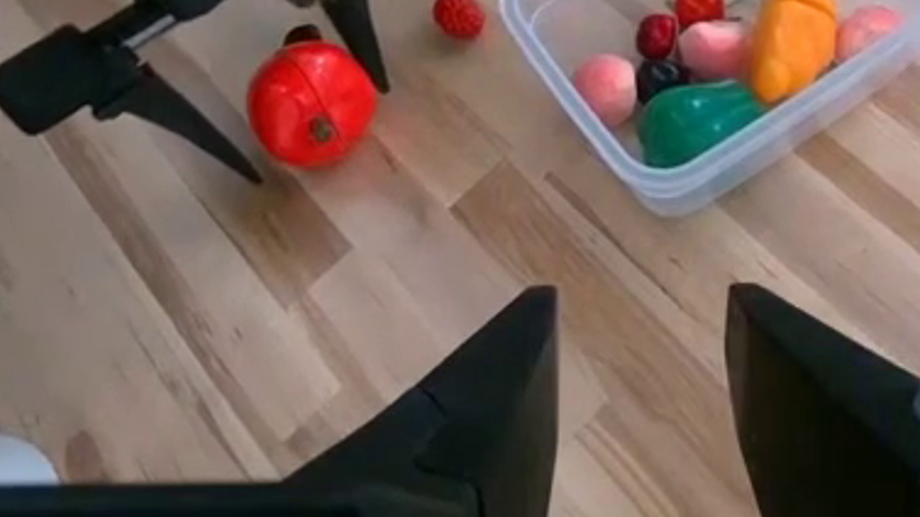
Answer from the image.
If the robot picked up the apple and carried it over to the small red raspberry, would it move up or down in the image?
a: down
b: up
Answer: b
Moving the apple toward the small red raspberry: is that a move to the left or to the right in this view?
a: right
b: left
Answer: a
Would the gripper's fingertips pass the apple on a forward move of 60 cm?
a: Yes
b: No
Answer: a
